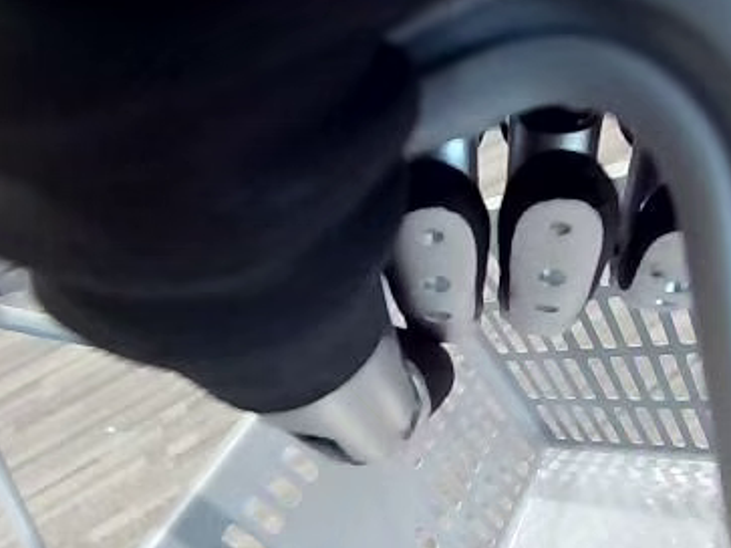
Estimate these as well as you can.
How far is the spot at [127, 339] from me, looking through this camera?
A. 5.7 in B. 1.3 in C. 2.7 in
C. 2.7 in
Between the spot at [31, 407] and the spot at [587, 204], what's closest to the camera?
A. the spot at [31, 407] B. the spot at [587, 204]
B. the spot at [587, 204]
I want to know how far the spot at [87, 432] is from the camera.
A. 45.3 in B. 27.6 in
A. 45.3 in
